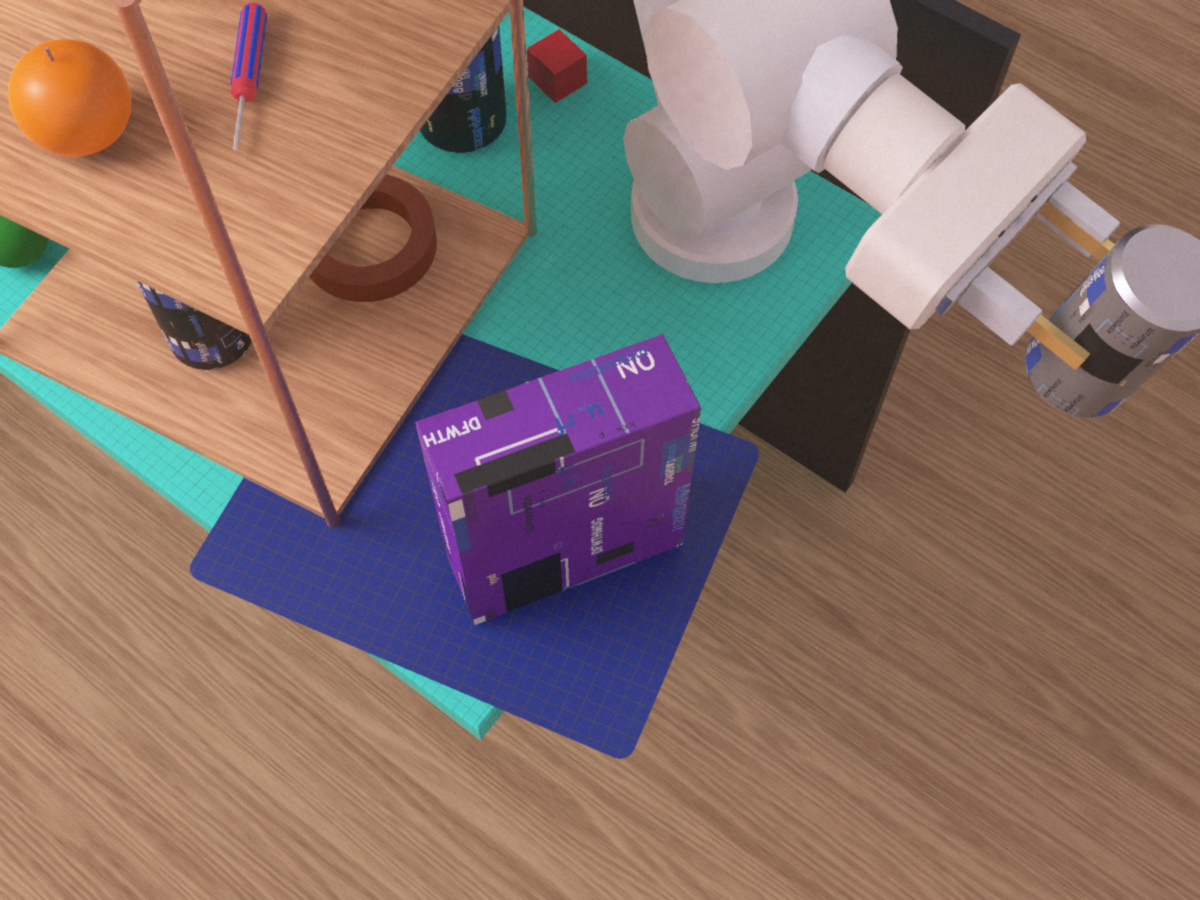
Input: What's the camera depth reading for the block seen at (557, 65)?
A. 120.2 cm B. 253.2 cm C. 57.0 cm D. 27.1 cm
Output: A
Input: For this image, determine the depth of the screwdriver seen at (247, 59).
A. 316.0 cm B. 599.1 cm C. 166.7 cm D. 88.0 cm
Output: D
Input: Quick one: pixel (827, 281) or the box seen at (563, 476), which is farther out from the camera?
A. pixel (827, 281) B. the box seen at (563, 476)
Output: A
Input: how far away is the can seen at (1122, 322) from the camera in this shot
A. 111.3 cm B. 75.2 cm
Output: B
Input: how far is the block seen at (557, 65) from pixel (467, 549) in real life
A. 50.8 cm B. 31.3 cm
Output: A
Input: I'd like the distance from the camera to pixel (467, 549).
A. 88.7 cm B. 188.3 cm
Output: A
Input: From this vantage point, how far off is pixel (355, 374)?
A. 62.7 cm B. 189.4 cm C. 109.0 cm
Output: C
